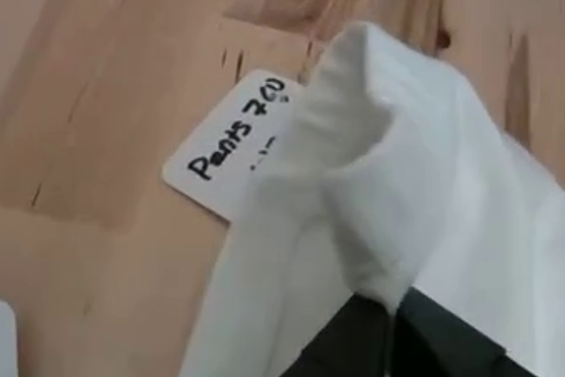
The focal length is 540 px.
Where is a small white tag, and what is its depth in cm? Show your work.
Pixel: (227, 149)
Endpoints: (204, 119), (265, 153)
Size in pixels = sqrt((265 - 204)**2 + (153 - 119)**2) = 70 px
Real size ~ 2.2 cm
Distance = focal length * real size / size in pixels = 540 * 2.2 / 70 = 17.0 cm
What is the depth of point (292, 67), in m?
0.182
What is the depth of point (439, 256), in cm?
12.9
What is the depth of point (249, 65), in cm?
17.9
